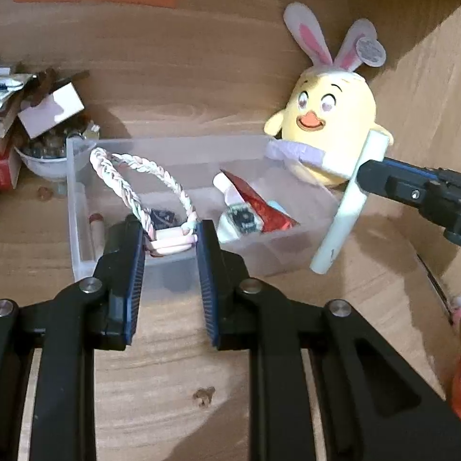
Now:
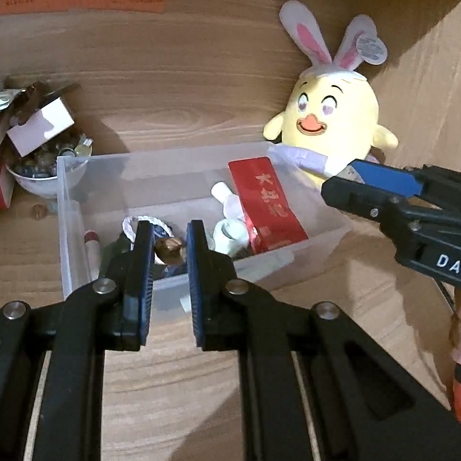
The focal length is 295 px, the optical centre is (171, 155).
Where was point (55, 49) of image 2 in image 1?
[68, 37]
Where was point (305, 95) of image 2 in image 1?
[305, 93]
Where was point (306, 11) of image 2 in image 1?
[309, 13]
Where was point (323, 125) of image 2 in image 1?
[322, 122]
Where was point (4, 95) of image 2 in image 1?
[17, 77]
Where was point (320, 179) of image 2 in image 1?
[318, 173]
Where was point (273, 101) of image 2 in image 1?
[274, 98]
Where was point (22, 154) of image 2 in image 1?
[31, 136]
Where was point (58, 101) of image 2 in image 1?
[70, 86]
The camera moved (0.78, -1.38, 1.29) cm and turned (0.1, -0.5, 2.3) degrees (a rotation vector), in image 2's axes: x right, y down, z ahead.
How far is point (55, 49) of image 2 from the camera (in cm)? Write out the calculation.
Match in image 1: (68, 37)
Lens distortion: too large to triangulate
Depth ≈ 32.3 cm
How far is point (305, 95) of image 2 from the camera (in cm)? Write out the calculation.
Match in image 1: (305, 93)
Lens distortion: too large to triangulate
Depth ≈ 37.4 cm
